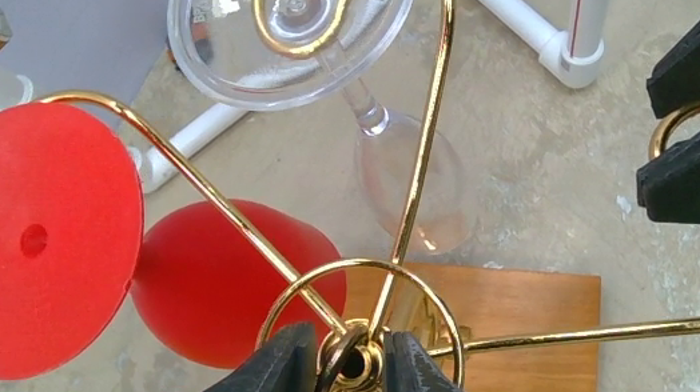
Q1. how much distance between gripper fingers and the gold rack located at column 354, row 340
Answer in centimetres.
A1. 0.8 cm.

